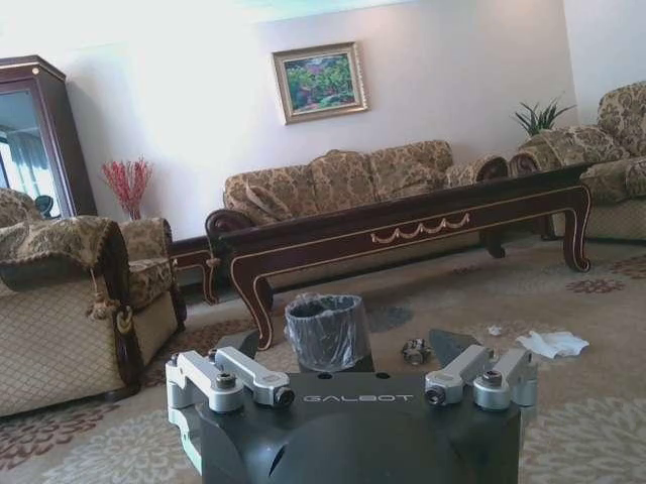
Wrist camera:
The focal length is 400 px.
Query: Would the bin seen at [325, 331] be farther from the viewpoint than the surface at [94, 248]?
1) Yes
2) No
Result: 2) No
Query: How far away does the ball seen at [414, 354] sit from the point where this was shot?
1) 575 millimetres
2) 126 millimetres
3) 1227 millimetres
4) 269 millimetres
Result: 3) 1227 millimetres
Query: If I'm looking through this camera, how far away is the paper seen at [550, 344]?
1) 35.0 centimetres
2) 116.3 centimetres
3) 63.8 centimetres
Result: 2) 116.3 centimetres
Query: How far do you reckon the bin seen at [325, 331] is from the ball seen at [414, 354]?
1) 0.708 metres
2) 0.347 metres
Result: 2) 0.347 metres
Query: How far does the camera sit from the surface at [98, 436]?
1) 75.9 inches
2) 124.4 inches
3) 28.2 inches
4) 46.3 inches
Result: 4) 46.3 inches
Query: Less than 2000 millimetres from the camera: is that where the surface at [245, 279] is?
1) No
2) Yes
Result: 2) Yes
